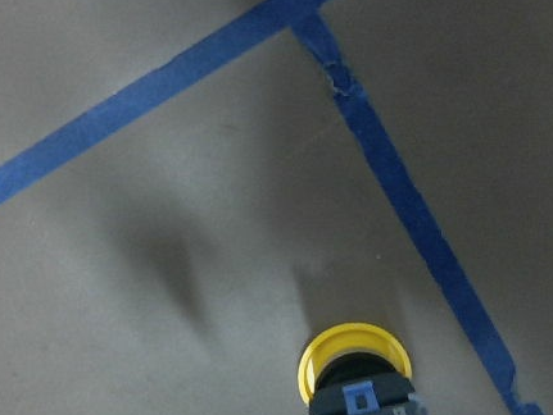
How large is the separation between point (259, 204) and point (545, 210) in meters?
0.096

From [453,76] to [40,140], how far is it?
134 mm

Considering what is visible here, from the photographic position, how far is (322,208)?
198 millimetres

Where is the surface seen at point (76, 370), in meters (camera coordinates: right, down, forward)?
(-0.070, 0.057, 0.208)

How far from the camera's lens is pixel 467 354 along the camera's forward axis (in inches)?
8.08

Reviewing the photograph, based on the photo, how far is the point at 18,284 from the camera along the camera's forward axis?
204 millimetres

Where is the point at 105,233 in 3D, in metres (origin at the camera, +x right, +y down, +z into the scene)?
(-0.057, 0.009, 0.200)

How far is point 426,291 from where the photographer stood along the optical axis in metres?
0.202

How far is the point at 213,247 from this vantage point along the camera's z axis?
201mm

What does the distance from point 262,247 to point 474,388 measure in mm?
91

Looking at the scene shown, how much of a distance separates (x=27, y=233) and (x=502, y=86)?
0.163 meters

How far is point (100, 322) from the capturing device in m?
0.205

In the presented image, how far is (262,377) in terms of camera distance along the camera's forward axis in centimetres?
20.8

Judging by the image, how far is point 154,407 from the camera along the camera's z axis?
0.690 feet

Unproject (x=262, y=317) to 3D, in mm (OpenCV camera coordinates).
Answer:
(-5, 38, 204)

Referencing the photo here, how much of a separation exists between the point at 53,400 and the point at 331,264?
110 millimetres

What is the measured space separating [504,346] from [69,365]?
15.2cm

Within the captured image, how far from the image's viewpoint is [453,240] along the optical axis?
0.653ft
